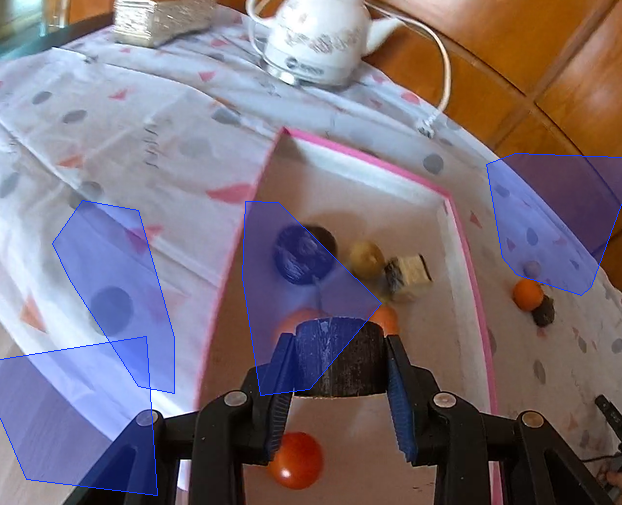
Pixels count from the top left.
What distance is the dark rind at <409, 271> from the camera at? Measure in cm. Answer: 20.2cm.
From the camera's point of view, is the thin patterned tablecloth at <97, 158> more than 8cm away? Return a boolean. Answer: True
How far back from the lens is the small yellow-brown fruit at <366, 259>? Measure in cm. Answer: 20.7cm.
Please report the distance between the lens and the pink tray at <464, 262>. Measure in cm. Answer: 24.0cm.
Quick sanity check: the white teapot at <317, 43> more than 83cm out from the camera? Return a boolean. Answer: False
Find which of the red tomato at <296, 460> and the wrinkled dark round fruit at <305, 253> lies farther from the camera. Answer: The wrinkled dark round fruit.
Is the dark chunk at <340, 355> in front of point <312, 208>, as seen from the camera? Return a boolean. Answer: True
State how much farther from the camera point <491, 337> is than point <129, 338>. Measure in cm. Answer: 9.3cm.
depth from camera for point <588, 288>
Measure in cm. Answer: 38.4cm.
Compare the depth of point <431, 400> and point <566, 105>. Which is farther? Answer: Point <566, 105>.
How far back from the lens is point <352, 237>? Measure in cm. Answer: 24.2cm.
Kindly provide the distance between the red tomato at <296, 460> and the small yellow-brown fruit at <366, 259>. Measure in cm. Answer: 13.8cm.
